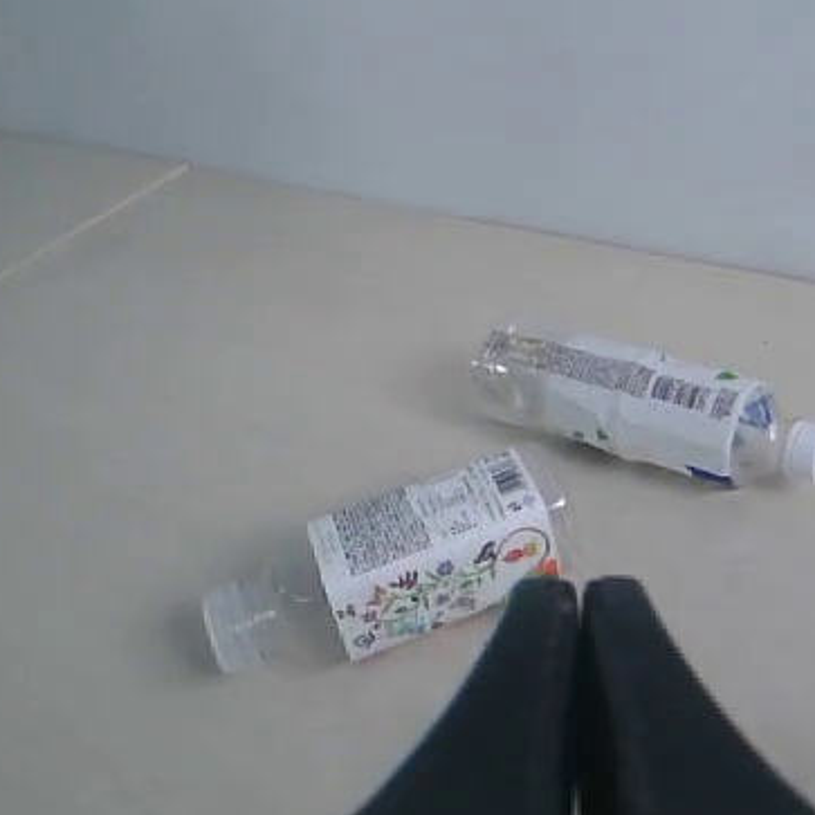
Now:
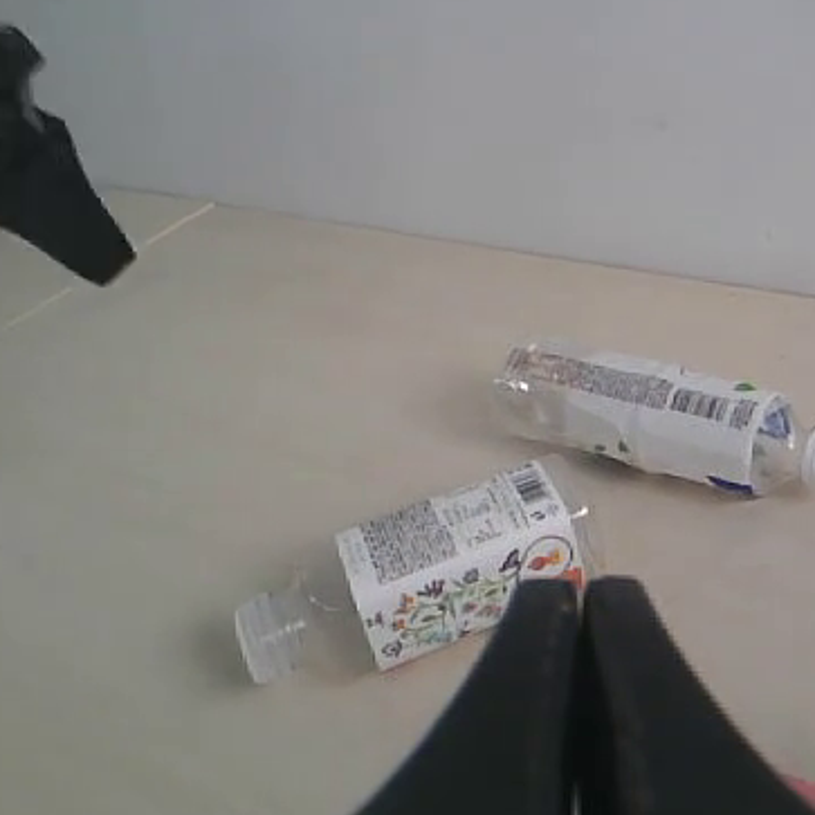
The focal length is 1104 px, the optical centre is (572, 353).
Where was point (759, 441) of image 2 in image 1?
[740, 431]
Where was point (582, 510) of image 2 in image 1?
[559, 502]
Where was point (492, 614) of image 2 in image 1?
[466, 606]
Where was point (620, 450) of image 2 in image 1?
[599, 437]
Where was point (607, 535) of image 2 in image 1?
[584, 526]
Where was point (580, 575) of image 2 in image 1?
[558, 568]
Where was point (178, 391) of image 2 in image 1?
[147, 368]
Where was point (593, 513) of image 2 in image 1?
[571, 503]
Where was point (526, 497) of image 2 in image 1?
[502, 487]
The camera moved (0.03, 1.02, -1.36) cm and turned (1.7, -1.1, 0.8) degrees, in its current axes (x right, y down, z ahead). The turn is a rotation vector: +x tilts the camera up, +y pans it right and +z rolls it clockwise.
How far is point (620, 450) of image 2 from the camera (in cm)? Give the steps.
Match in image 1: (599, 437)
Lens distortion: small
Without the rotation = (599, 437) rotated by (-1.7, 1.1, -0.8) degrees = (622, 470)
Parallax in y = 470 - 450 = 20 px
Pixels from centre = 470 - 353 = 117 px
Depth = (focal length × move down - pixels from centre × move ahead) / parallax = (1104 × 1.02 - 117 × (-1.36)) / 20 = (1126.08 - (-159.12)) / 20 = 1285.2 / 20 = 64.3 cm
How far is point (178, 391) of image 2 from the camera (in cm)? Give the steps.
Match in image 1: (147, 368)
Lens distortion: small
Without the rotation = (147, 368) rotated by (-1.7, 1.1, -0.8) degrees = (171, 406)
Parallax in y = 406 - 391 = 15 px
Pixels from centre = 406 - 353 = 53 px
Depth = (focal length × move down - pixels from centre × move ahead) / parallax = (1104 × 1.02 - 53 × (-1.36)) / 15 = (1126.08 - (-72.08)) / 15 = 1198.16 / 15 = 79.9 cm
